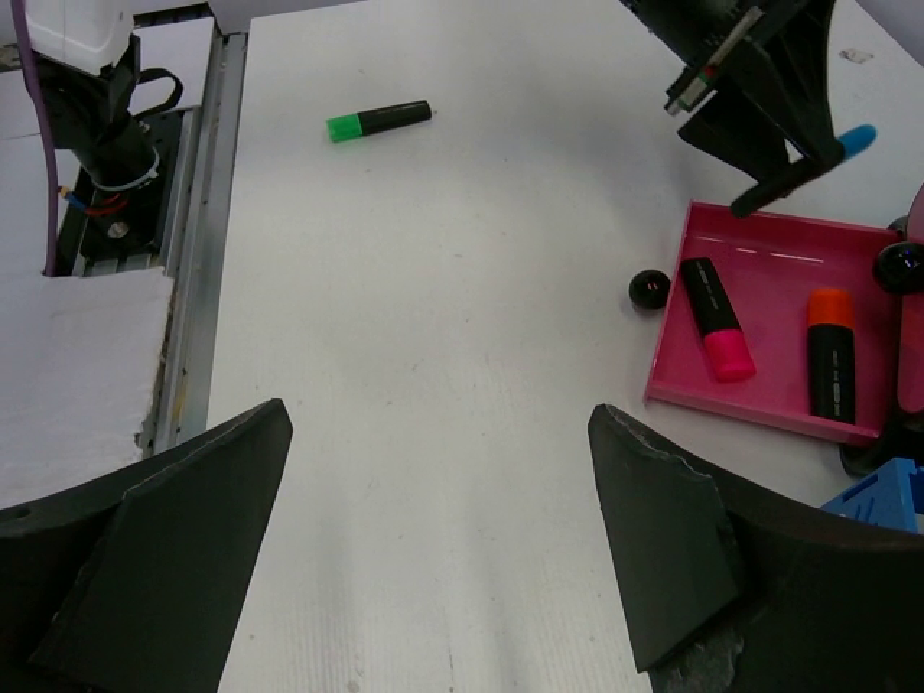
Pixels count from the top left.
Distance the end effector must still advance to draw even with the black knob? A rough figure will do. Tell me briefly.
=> Close to 8 inches.
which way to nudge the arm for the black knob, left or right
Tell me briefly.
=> That's right.
